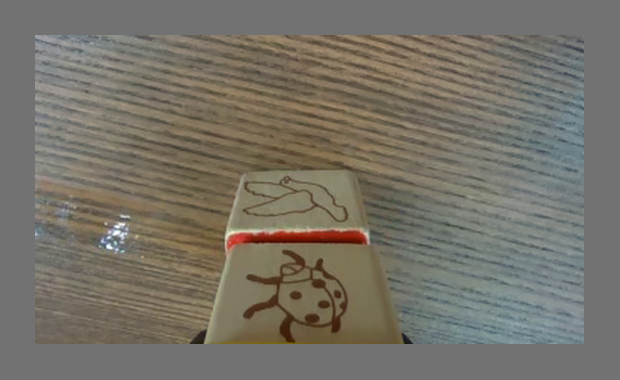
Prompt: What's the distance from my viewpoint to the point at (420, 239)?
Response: Roughly 135 mm.

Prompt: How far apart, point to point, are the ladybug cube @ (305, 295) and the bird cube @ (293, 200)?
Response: They're about 32 mm apart.

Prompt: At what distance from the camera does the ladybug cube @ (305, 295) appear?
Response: It's roughly 78 mm from the lens.

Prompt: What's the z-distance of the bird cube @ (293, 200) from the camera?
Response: It's 107 mm away.

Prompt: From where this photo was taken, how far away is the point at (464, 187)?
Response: I'd say 128 mm.

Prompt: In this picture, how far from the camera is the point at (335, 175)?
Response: 121 mm from the camera.

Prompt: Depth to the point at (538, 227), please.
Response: The depth is 133 mm.

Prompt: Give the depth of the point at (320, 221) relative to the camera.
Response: I'd estimate 98 mm.

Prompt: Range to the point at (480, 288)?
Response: Its depth is about 142 mm.

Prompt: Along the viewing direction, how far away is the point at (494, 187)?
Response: It's 128 mm away.

